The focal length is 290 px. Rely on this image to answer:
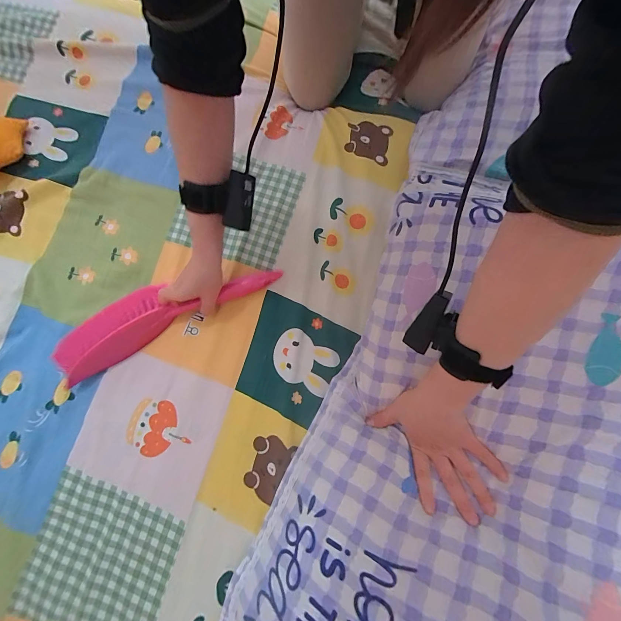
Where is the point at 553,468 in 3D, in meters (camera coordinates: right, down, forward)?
(0.273, 0.177, 0.326)

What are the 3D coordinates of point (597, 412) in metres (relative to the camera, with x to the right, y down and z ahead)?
(0.314, 0.112, 0.317)

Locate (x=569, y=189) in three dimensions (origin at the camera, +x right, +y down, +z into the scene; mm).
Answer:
(160, -75, 179)

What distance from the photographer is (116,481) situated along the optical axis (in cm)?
43.7

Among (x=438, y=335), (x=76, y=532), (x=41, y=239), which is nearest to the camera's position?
(x=438, y=335)

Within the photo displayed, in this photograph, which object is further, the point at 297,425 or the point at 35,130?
the point at 35,130

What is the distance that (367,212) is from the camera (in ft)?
1.677

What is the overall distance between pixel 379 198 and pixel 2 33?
0.976 metres

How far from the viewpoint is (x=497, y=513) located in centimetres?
34.0

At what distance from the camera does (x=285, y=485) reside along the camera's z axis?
0.412m

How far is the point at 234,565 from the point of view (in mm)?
405

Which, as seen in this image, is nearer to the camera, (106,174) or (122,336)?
(122,336)

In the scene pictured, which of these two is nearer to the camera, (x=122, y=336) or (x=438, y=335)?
(x=438, y=335)

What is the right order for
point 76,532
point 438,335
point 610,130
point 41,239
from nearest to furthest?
point 610,130, point 438,335, point 76,532, point 41,239

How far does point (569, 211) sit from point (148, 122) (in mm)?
719

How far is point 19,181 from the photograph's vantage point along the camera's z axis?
1.816 ft

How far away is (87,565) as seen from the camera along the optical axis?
1.358ft

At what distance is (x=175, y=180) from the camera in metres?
0.542

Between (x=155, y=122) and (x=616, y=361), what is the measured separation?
83.1cm

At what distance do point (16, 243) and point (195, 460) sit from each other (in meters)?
0.519

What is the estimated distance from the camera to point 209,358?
1.558ft

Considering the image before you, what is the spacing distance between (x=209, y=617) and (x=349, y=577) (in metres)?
0.227

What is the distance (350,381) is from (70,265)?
537 mm
